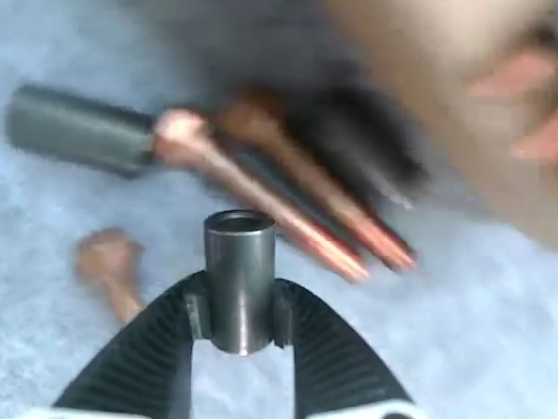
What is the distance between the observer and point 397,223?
13.7 cm

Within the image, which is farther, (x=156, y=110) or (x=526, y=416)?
(x=526, y=416)

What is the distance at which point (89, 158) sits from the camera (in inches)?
4.70

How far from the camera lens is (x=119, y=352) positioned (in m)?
0.09

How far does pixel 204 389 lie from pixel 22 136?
0.10m

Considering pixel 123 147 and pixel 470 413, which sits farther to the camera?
pixel 470 413

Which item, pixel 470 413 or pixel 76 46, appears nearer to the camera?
pixel 76 46

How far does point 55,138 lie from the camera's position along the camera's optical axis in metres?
0.12

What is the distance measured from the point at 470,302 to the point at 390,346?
0.104 feet

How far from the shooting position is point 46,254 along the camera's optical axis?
14.4cm

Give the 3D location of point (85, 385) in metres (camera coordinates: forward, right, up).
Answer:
(0.082, -0.037, -0.034)

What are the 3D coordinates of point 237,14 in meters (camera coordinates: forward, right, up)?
(0.120, -0.012, 0.055)

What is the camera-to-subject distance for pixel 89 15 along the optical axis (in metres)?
0.12

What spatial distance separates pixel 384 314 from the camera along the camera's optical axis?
147 millimetres

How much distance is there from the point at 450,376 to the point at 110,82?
15.1 cm

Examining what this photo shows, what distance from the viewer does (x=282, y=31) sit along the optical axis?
0.397 feet

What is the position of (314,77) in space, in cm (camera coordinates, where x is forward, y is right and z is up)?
(12.5, 1.1, 3.9)

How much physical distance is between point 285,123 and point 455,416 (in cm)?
12.7

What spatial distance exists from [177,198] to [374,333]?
0.272 feet

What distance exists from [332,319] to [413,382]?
2.79 inches

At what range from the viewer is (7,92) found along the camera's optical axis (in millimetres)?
128
